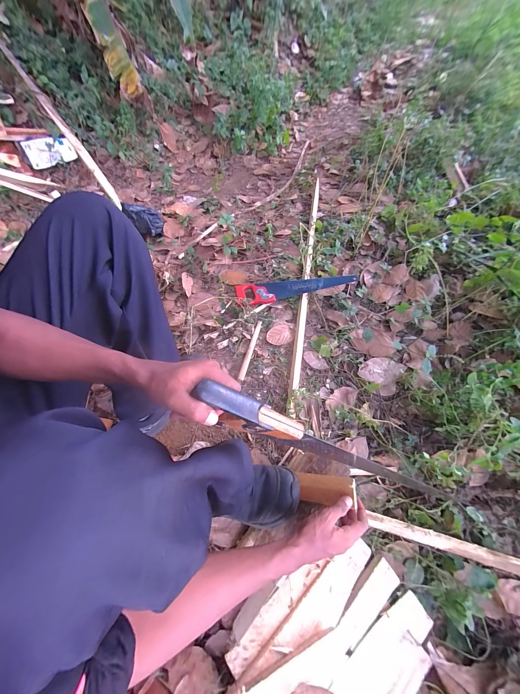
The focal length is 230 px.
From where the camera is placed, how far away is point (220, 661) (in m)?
0.417

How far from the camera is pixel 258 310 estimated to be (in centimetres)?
80.1

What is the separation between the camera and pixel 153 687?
390 mm

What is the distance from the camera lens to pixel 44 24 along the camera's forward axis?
1212 mm

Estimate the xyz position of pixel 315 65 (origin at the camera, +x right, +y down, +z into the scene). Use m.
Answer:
(0.424, -2.143, 1.778)

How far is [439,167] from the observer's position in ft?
3.671

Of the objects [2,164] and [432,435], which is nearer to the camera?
[432,435]

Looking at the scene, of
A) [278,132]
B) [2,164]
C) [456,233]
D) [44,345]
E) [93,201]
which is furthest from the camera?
[278,132]

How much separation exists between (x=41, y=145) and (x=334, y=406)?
1.633m

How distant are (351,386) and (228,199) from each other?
104.8cm

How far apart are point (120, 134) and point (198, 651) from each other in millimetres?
1827

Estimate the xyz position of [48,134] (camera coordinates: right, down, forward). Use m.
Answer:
(-0.955, -0.961, 1.057)

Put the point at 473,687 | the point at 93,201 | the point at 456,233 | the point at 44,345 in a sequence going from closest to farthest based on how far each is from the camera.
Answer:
1. the point at 44,345
2. the point at 93,201
3. the point at 473,687
4. the point at 456,233

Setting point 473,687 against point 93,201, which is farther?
point 473,687

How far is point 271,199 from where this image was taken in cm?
112.3

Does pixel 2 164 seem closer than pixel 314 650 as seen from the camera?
No

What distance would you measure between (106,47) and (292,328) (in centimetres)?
145.4

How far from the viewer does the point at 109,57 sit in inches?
39.56

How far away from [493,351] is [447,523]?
512 millimetres

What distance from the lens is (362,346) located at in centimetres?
71.5

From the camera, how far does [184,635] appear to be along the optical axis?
0.250 meters

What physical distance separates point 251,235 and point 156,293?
0.616m

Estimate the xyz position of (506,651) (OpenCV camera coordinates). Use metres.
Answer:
(0.444, 0.551, 0.422)
